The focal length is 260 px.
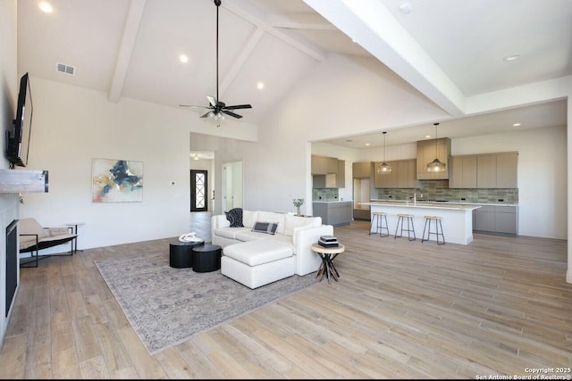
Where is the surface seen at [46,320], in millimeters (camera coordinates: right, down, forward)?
(-2394, 1302, 2611)

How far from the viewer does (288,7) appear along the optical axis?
184 inches

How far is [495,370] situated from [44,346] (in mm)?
3565

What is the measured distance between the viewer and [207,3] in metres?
4.62

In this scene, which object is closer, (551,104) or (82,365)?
(82,365)

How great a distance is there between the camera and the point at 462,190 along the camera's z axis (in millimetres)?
8195

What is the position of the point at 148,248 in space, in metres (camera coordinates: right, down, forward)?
(-2.96, 1.25, 5.65)

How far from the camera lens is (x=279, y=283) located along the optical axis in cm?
366

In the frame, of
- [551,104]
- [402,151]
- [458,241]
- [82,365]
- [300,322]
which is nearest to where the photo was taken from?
[82,365]

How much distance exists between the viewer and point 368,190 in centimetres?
1056

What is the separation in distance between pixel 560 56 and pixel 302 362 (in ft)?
15.2

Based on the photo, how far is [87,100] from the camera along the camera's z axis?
18.5 ft

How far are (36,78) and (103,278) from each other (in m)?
4.30

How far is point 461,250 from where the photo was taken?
5539 mm

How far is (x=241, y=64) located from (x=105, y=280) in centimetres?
506

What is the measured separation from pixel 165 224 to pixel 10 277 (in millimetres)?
4126

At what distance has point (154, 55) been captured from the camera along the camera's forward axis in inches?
209

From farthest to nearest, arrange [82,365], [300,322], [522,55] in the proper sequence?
[522,55], [300,322], [82,365]

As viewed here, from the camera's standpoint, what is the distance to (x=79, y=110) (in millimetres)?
5562

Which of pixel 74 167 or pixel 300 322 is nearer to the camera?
pixel 300 322

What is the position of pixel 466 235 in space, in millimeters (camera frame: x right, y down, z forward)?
(4189, 1040, 6090)

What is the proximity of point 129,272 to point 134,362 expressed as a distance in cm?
247

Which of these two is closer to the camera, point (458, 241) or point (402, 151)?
point (458, 241)
